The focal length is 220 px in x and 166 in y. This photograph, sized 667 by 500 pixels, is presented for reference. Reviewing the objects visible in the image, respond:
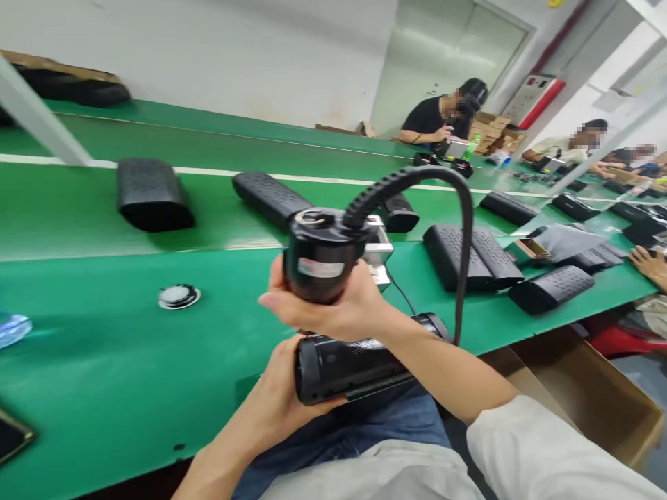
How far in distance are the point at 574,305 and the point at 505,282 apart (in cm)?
28.8

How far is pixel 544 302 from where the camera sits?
431 millimetres

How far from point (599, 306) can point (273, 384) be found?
0.915 meters

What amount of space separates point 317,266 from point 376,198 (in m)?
0.052

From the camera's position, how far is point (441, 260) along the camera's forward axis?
0.508m

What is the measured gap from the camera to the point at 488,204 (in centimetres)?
85.7

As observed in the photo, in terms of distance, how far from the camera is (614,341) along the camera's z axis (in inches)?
36.29

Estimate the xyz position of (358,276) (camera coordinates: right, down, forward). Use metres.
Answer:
(0.020, 0.027, 0.167)

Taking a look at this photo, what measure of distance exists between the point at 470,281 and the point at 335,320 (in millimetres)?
437

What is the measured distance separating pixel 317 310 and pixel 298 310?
1.1 centimetres

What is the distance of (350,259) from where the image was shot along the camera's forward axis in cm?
12.2

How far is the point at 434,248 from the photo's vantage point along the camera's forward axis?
20.99 inches

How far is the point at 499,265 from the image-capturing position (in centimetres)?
45.9

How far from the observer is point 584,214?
39.00 inches

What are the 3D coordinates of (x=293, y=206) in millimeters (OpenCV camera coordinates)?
(-86, -132, 534)

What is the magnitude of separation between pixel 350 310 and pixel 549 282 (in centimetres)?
59.4

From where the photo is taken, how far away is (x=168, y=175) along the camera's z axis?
59.4cm

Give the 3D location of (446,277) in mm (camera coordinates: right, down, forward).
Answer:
(278, 93, 496)
